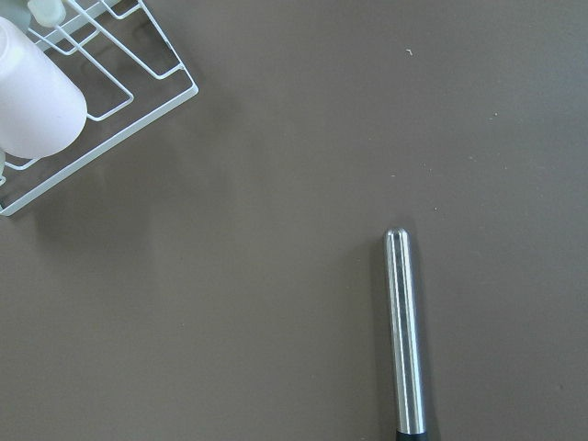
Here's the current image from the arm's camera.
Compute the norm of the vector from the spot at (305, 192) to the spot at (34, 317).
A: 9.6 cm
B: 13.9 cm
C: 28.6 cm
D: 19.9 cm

C

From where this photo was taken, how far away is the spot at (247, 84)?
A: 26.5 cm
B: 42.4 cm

B

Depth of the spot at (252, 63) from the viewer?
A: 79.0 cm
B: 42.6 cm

B

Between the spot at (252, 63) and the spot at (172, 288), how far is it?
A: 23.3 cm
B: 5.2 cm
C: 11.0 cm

A

